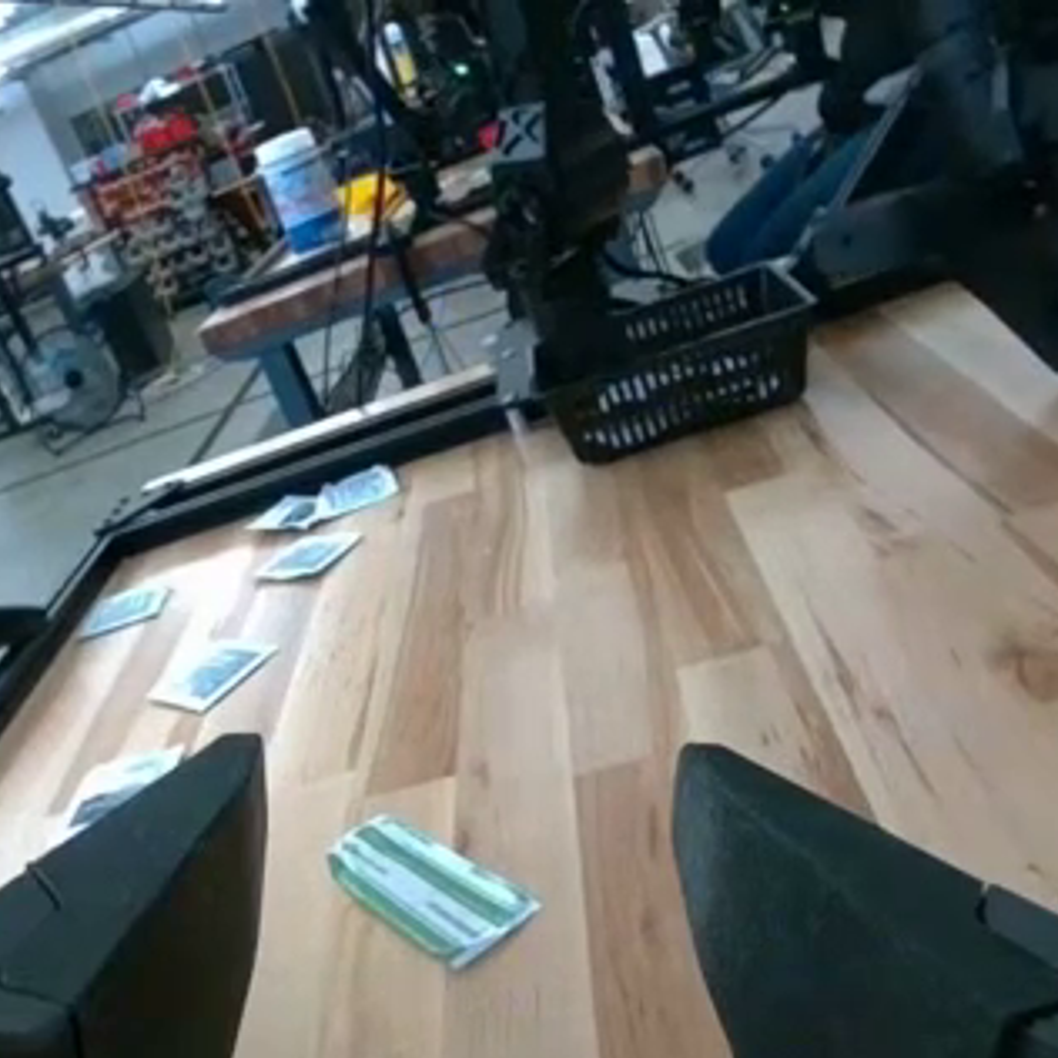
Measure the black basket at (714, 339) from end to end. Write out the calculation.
Physical size ≈ 15.3 cm
Edge pixels: (553, 415), (807, 320)
Size in the image = sqrt((807 - 553)^2 + (415 - 320)^2) = 271 px
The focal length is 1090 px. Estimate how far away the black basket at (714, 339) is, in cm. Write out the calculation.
Depth = focal length * physical size / size in the image = 1090 * 15.3 / 271 = 61.5 cm
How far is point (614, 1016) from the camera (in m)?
0.294
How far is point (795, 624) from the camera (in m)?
0.430
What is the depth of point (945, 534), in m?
0.449
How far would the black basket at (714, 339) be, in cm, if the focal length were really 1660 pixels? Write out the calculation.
Depth = focal length * physical size / size in the image = 1660 * 15.3 / 271 = 93.7 cm
